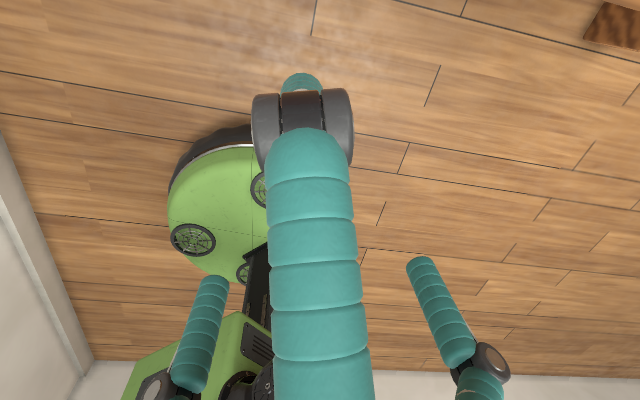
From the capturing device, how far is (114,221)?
46.43 inches

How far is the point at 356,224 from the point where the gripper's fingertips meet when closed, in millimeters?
1153

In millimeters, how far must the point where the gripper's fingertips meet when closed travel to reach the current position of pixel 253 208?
786

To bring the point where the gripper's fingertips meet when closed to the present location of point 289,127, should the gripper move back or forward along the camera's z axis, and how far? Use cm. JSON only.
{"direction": "back", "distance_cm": 8.6}

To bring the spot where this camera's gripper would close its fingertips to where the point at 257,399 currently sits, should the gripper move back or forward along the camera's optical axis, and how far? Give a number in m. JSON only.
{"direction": "forward", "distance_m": 0.252}

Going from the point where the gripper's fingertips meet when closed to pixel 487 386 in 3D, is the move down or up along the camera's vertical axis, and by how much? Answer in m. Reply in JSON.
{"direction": "down", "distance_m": 0.048}

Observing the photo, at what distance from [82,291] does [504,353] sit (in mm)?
2486

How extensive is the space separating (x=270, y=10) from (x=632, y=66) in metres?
1.15

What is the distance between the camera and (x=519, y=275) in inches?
60.66

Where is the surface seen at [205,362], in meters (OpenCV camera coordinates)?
(-0.043, 0.061, 0.113)

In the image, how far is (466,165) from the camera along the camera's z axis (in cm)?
113.9

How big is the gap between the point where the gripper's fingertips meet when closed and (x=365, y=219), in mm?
1145

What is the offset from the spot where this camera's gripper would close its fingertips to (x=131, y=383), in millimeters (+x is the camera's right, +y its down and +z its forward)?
(-345, 326, 422)

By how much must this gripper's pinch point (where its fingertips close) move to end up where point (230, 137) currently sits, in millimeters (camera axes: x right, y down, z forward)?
(-259, -195, 746)

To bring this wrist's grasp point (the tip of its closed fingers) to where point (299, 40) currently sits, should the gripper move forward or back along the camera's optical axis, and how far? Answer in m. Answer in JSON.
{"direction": "forward", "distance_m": 0.728}

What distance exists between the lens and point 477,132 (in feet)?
3.49

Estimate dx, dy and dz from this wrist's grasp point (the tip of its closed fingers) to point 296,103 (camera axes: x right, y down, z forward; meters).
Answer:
(-0.001, -0.027, -0.085)

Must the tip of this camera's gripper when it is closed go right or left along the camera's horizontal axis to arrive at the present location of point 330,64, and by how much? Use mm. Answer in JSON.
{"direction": "right", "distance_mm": 34}

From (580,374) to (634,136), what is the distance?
210.0 centimetres

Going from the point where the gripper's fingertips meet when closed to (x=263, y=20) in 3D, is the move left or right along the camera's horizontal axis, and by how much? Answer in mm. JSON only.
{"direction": "left", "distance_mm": 153}
